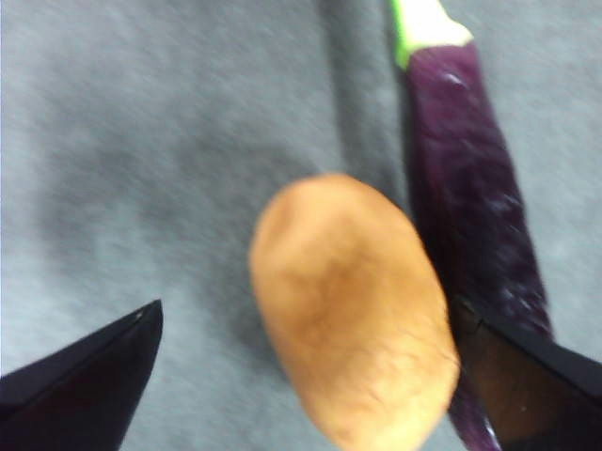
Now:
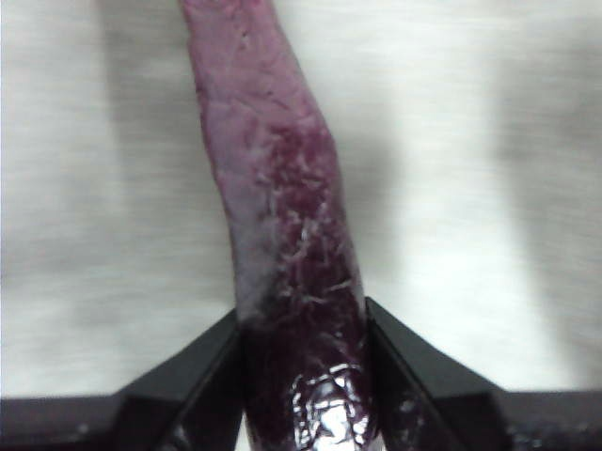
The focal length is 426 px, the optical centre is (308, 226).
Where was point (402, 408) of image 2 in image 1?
on the gripper
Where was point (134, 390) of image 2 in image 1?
on the gripper
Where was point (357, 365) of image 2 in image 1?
moved
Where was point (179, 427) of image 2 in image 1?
on the gripper
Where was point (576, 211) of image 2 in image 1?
out of view
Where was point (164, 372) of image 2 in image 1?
on the gripper
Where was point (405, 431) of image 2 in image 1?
on the gripper
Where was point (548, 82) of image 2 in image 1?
out of view
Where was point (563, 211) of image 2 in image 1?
out of view
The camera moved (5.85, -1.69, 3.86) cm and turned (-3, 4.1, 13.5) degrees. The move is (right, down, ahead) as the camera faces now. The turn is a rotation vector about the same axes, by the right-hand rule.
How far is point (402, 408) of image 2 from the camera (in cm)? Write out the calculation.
Same point in image 1: it moves with the camera, so can't triangulate
Depth by eye ≈ 9.2 cm
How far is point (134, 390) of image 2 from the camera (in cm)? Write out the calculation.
Same point in image 1: it moves with the camera, so can't triangulate
Depth by eye ≈ 7.9 cm
